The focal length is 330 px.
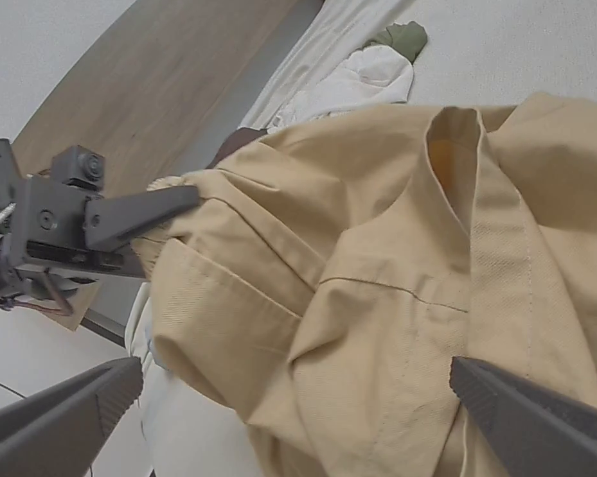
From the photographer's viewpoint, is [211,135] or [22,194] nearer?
[22,194]

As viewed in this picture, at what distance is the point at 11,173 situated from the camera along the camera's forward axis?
196 millimetres

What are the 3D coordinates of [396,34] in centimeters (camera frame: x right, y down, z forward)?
(12.2, -24.6, 35.2)

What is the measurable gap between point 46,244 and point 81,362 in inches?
32.85

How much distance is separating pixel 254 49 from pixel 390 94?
79.2 centimetres

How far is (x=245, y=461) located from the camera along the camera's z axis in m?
0.239

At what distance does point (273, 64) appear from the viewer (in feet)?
3.296

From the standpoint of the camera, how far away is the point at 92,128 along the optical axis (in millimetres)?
742

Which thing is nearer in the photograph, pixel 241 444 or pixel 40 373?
pixel 241 444

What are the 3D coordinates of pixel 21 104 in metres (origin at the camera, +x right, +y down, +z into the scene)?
(-0.742, -0.335, 0.676)

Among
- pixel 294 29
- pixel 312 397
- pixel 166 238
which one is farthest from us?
pixel 294 29

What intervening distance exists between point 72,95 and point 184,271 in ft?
2.844

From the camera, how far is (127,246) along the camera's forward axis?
188 millimetres

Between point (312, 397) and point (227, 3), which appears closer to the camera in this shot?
point (312, 397)

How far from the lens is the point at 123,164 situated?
784 millimetres

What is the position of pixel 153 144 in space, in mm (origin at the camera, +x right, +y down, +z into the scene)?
(-388, -244, 817)

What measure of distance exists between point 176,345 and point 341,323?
7.2 cm

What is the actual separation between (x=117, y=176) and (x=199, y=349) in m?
0.791

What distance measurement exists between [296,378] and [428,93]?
285mm

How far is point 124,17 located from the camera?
0.750 meters

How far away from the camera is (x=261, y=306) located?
154 mm

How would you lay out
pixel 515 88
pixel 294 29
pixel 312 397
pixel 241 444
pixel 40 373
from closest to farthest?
pixel 312 397 → pixel 515 88 → pixel 241 444 → pixel 40 373 → pixel 294 29

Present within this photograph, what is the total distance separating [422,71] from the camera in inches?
12.66
